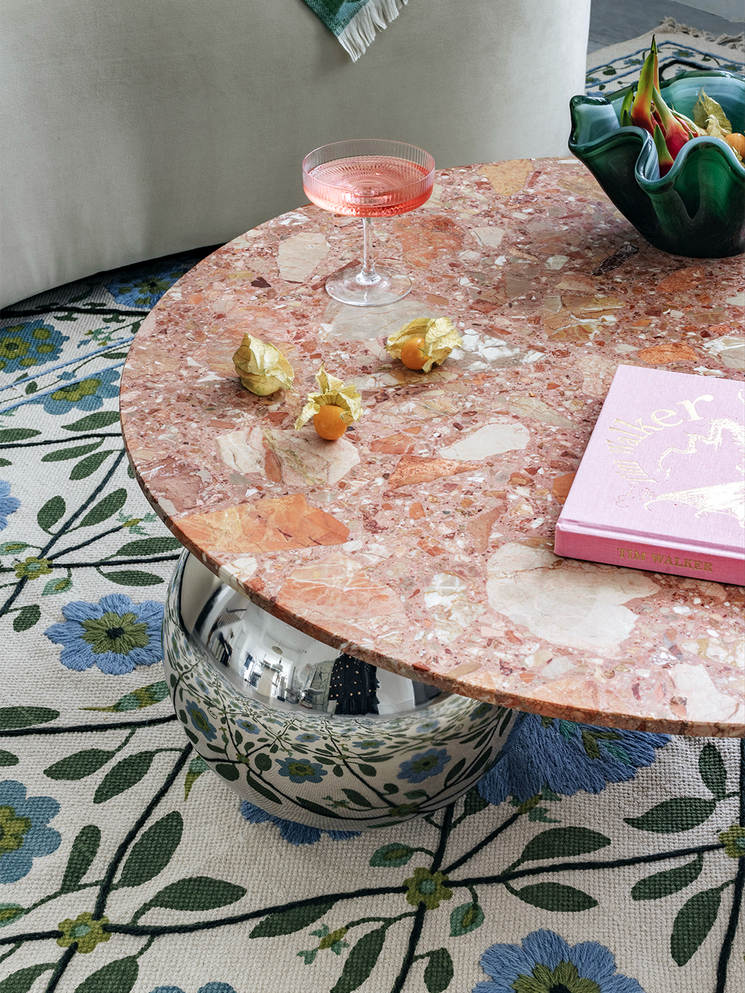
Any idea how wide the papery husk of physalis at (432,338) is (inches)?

1.7 inches

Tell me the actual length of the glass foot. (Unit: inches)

2.8 inches

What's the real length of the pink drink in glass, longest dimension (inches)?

4.2 inches

